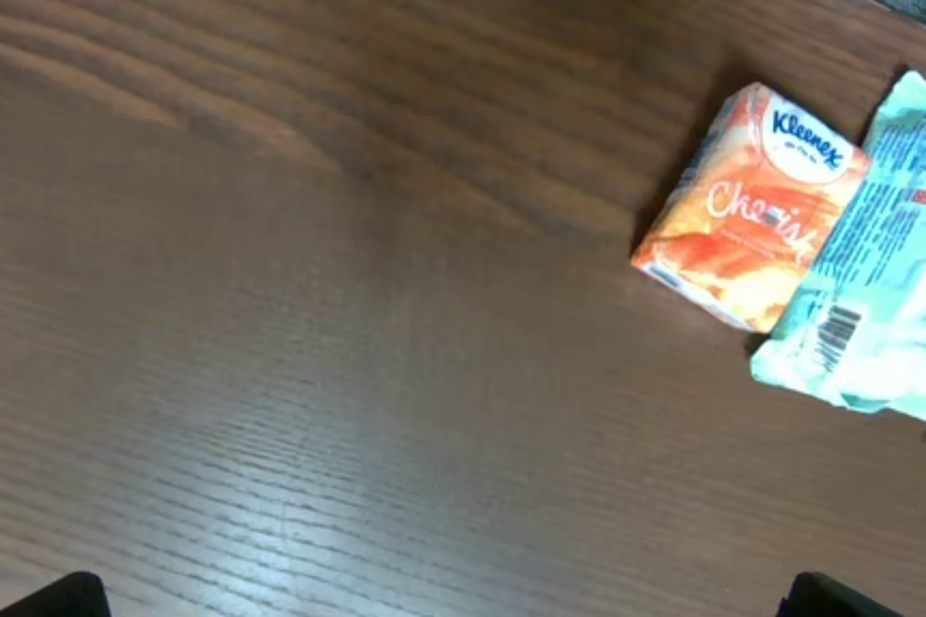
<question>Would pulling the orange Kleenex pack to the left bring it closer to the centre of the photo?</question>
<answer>yes</answer>
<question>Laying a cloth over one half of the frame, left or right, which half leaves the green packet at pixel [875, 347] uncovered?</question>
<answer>left</answer>
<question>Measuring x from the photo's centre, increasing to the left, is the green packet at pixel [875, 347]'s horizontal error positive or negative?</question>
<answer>negative</answer>
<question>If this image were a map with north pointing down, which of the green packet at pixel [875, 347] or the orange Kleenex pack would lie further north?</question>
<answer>the green packet</answer>
